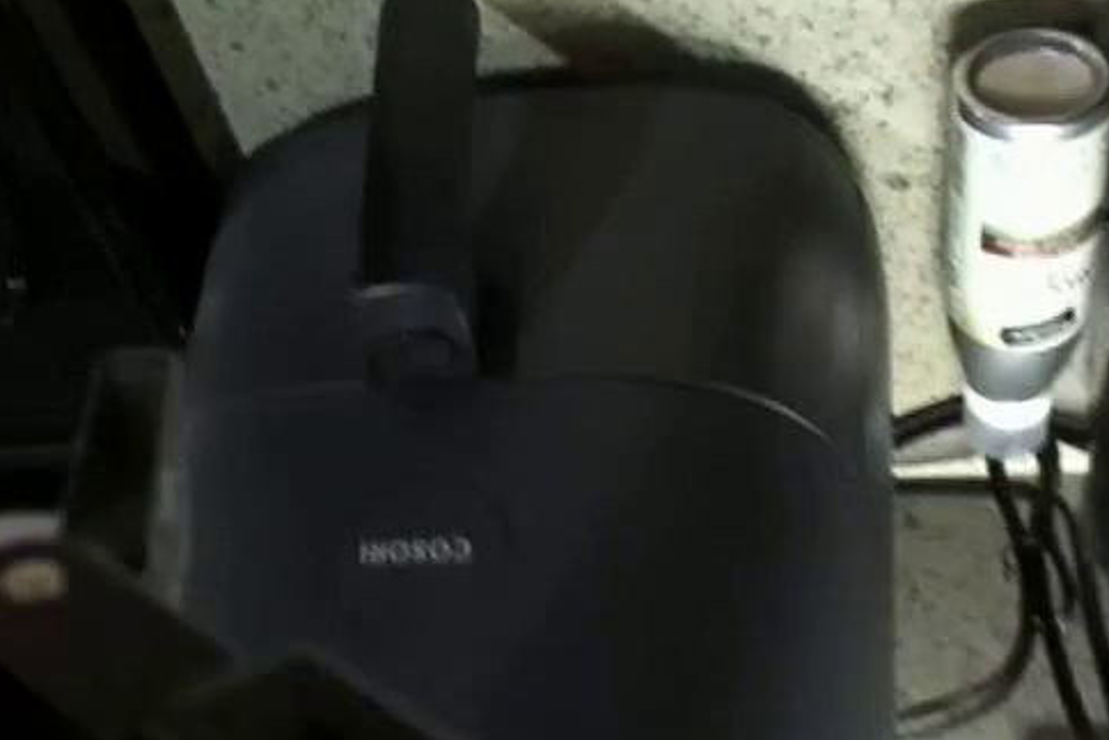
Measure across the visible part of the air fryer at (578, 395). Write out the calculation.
Physical size ≈ 23.7 cm
Endpoints: (206, 279), (893, 493)
Size in pixels = √((893 − 206)² + (493 − 279)²) = 720 px
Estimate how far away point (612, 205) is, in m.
0.538
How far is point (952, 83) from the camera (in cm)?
55.0
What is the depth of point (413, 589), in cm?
46.8
